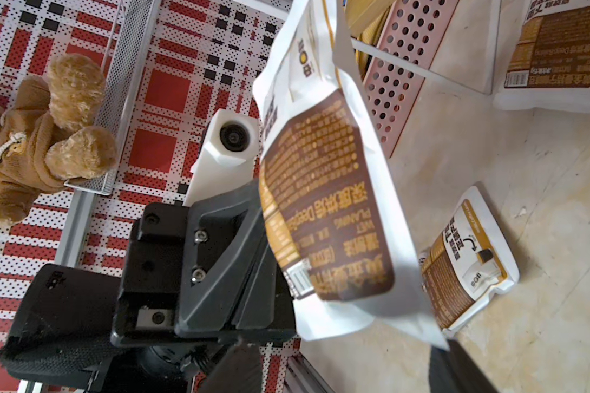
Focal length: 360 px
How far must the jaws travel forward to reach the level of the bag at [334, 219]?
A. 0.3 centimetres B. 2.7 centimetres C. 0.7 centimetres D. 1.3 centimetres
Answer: B
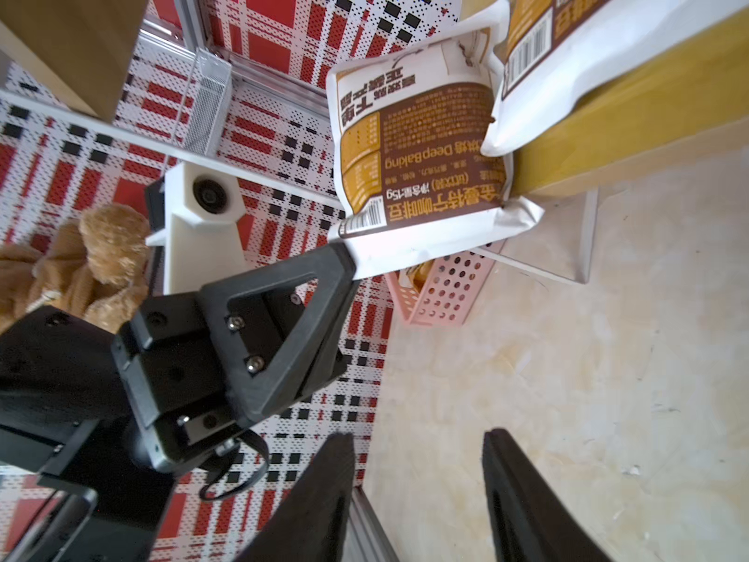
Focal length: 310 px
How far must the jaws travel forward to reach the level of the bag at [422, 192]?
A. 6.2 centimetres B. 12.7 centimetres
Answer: A
